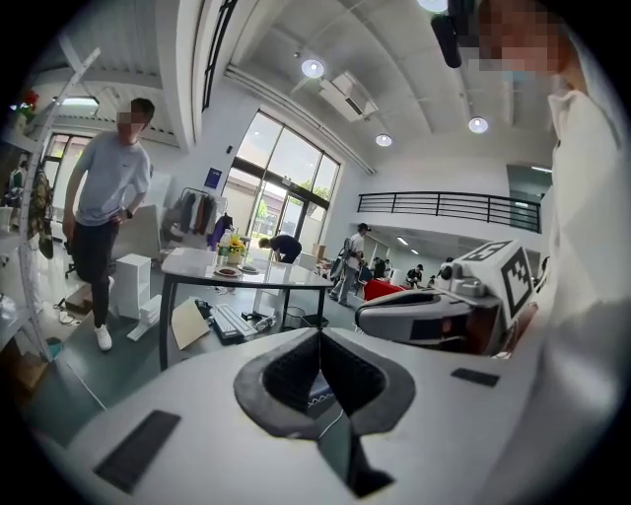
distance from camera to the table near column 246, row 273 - 86 cm
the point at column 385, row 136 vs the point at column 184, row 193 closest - the point at column 184, row 193
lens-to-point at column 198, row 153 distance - 251 cm
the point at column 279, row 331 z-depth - 152 cm
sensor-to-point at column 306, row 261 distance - 388 cm
